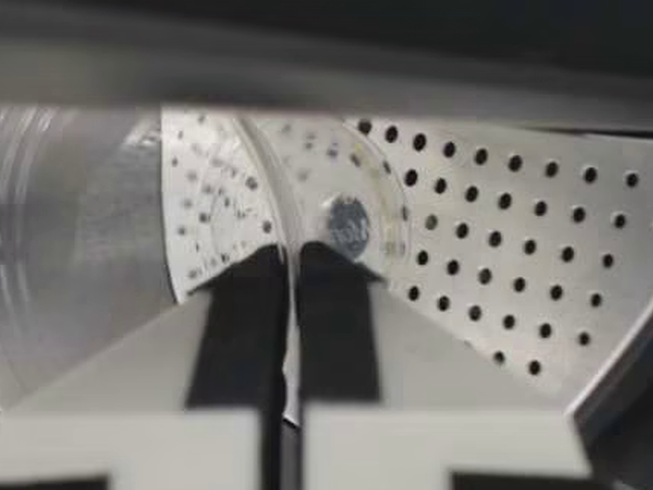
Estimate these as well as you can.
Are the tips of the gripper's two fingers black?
Yes, both fingers have black tips.

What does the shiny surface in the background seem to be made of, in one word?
Metal

What's the distance from my viewpoint to the spot at (525, 267) in mm? Digits only.
215

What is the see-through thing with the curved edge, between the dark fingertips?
It's a clear, curved object that looks like plastic or glass, but I can't tell exactly what it is.

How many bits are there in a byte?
Eight bits

